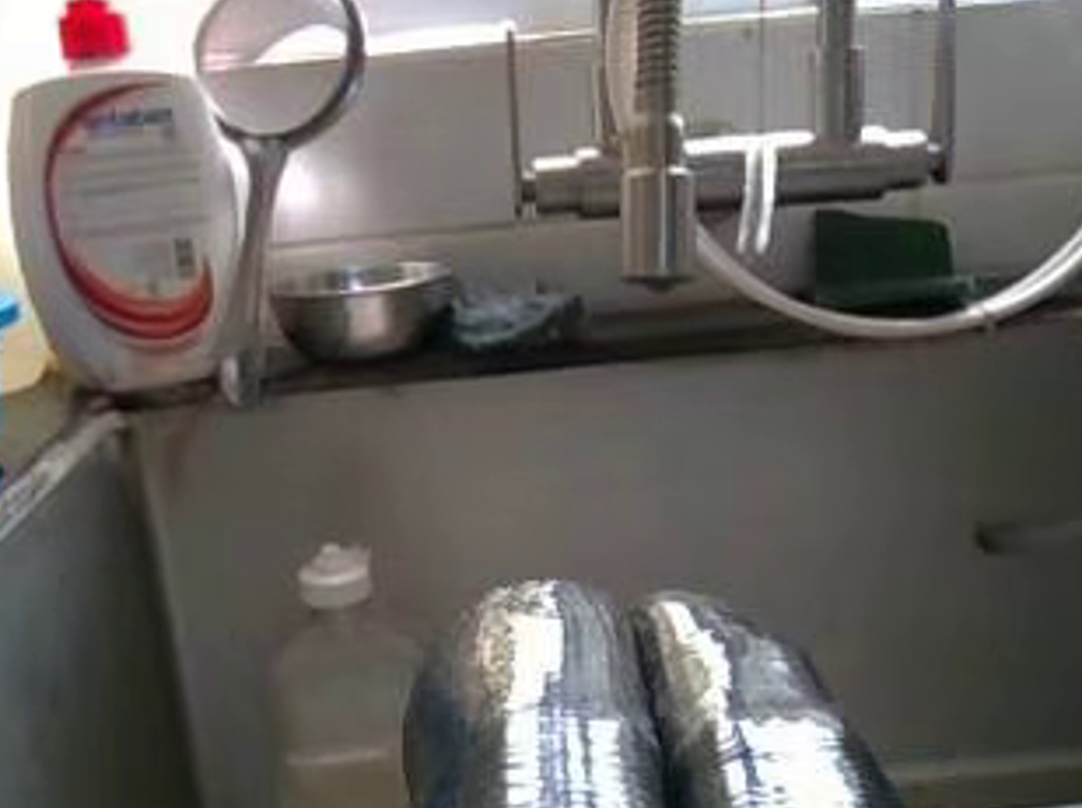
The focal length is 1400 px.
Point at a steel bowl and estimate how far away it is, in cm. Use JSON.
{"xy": [372, 313], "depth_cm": 60.8}
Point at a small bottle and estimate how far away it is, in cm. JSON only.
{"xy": [348, 666], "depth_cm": 58.5}
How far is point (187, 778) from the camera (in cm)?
64.1
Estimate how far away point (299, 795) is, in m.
0.598
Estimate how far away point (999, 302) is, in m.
0.603
